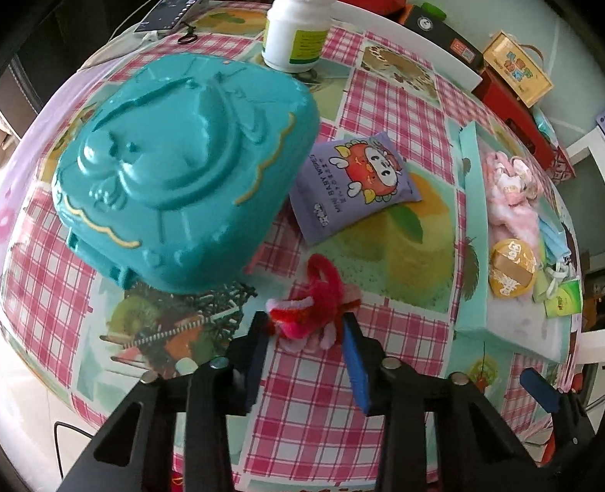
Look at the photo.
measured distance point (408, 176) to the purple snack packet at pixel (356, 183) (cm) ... 5
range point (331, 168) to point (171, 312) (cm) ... 13
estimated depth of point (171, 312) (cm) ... 11
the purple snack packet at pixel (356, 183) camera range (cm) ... 14
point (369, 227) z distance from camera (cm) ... 15
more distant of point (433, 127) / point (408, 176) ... point (433, 127)
